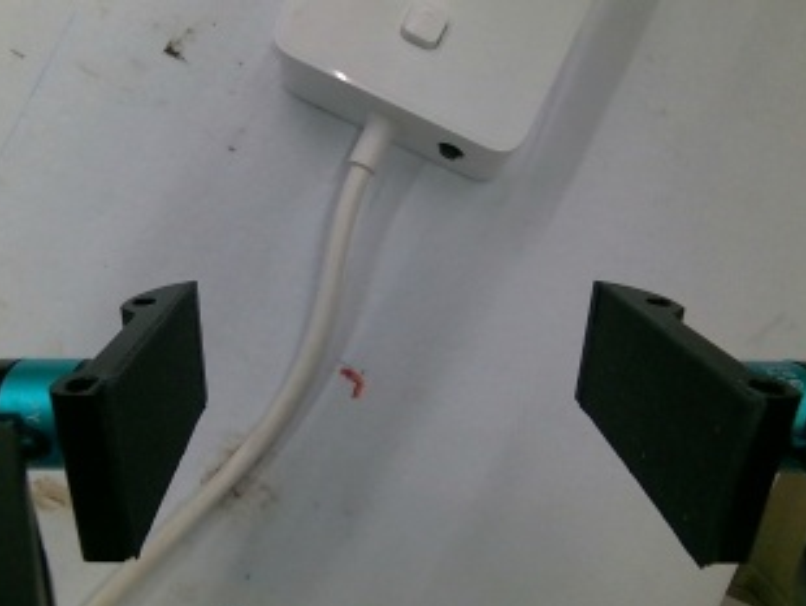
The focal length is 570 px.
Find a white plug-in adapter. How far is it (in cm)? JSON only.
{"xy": [440, 63], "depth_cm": 17.3}
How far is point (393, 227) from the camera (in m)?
0.200
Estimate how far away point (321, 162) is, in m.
0.202
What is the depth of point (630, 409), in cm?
9.7
